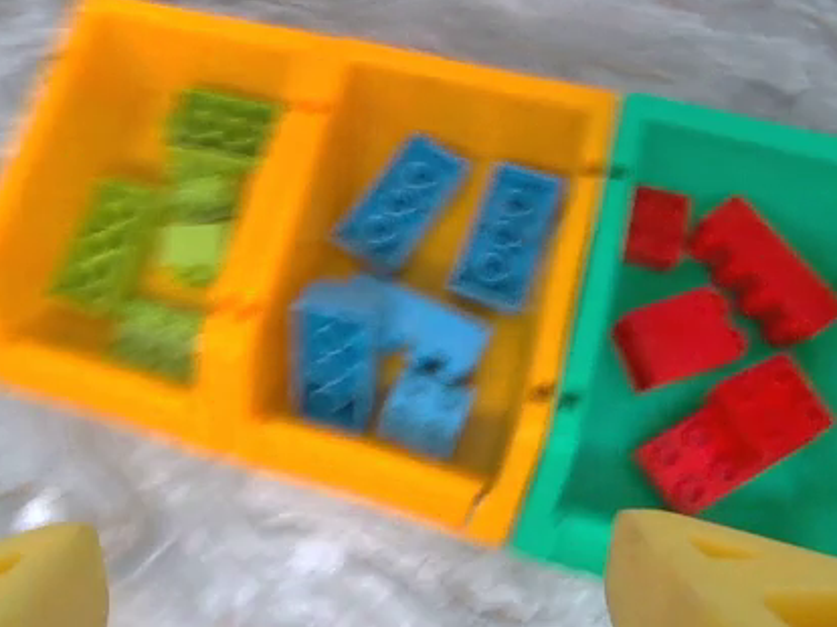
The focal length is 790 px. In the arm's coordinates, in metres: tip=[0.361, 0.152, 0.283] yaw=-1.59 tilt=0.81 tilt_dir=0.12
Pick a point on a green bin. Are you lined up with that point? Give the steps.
Green bin: at (571, 528)
Spot straight below the gripper: (440, 550)
Error right in the picture: about 0.051 m
Error up in the picture: about 0.007 m
Picture right, in the arm's axes = (cos(yaw), sin(yaw)) = (cos(-1.59), sin(-1.59)) = (-0.019, -1.000)
Picture up, in the arm's axes = (-sin(yaw), cos(yaw)) = (1.000, -0.019)
Move = error right * picture right + error up * picture up = 0.051 * (-0.019, -1.000) + 0.007 * (1.000, -0.019) = (0.006, -0.051) m
Goal = tip + move = (0.361, 0.152) + (0.006, -0.051) = (0.367, 0.101) m
Length of the move = sqrt(0.006^2 + (-0.051)^2) = 0.051 m
Lined up (within 0.02 m)? 0.051 >= 0.02, so no
